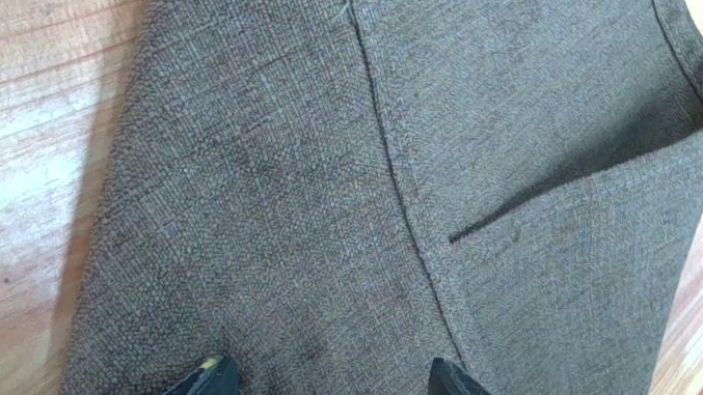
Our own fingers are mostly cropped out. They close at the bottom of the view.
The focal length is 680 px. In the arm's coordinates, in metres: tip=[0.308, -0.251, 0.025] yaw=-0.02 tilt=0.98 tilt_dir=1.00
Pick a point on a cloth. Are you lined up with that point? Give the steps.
Cloth: pixel (430, 111)
Spot straight below the gripper: (287, 366)
Offset right in the image ≈ 0.047 m
Offset up in the image ≈ 0.066 m
Image right, in the arm's axes = (cos(yaw), sin(yaw)) = (cos(-0.02), sin(-0.02)) = (1.000, -0.020)
Image up, in the arm's axes = (-sin(yaw), cos(yaw)) = (0.020, 1.000)
Move = offset right × image right + offset up × image up = 0.047 × (1.000, -0.020) + 0.066 × (0.020, 1.000) = (0.048, 0.065) m
Goal = tip + move = (0.308, -0.251) + (0.048, 0.065) = (0.356, -0.186) m
Distance to move = √(0.048² + 0.065²) = 0.081 m
Lined up (within 0.02 m)? 0.081 ≥ 0.02, so no
